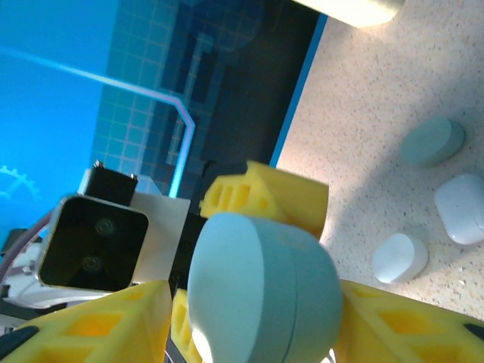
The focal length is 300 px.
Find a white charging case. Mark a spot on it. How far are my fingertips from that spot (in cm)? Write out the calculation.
Where the fingertips would meet: pixel (247, 294), depth: about 9.3 cm
White charging case: pixel (459, 198), depth: about 25.7 cm
Forward = object depth - fingertip depth = 25.7 - 9.3 = 16.4 cm
Right of the fingertips: about 18.9 cm
Down from the fingertips: about -2.2 cm
Total distance = sqrt(forward^2 + right^2 + down^2) = sqrt(16.4^2 + 18.9^2 + (-2.2)^2) = 25.1 cm
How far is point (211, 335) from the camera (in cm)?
7.4
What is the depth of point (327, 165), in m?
0.500
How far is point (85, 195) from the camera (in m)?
0.135
